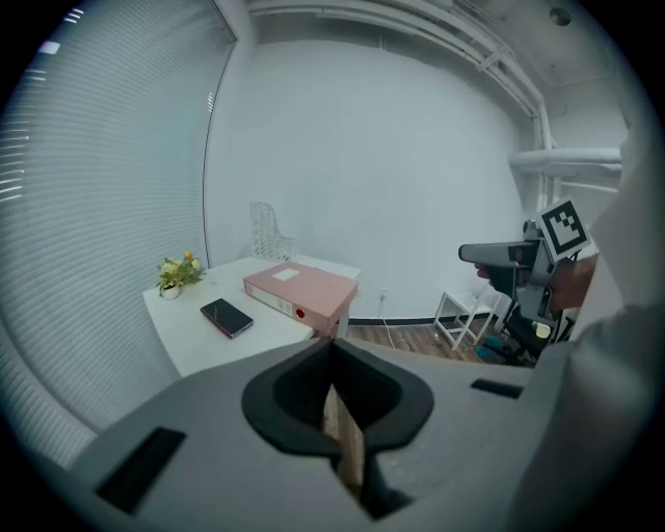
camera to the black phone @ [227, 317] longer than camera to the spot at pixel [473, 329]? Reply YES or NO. NO
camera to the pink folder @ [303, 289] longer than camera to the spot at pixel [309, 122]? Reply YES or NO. NO
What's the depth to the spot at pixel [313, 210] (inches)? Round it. 44 in
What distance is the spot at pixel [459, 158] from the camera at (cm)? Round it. 99 cm
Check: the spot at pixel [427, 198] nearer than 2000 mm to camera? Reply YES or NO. YES
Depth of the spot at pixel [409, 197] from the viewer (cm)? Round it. 111 cm
